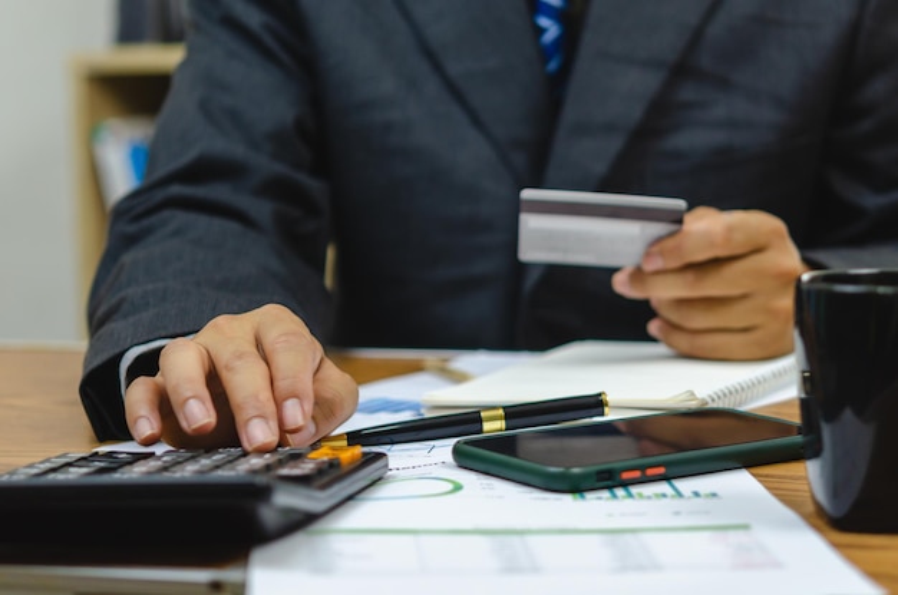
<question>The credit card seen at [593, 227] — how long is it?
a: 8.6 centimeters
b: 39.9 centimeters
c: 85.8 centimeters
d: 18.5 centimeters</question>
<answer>a</answer>
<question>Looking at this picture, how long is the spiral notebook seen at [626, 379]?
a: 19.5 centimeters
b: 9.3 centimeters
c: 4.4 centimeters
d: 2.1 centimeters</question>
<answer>a</answer>
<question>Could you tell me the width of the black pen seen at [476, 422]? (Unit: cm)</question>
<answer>1.0 centimeters.</answer>
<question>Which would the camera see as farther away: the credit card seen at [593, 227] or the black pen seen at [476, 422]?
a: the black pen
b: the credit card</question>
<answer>b</answer>
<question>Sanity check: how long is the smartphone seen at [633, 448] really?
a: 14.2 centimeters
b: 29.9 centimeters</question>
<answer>a</answer>
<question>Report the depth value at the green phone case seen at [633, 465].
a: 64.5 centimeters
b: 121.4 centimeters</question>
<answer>a</answer>
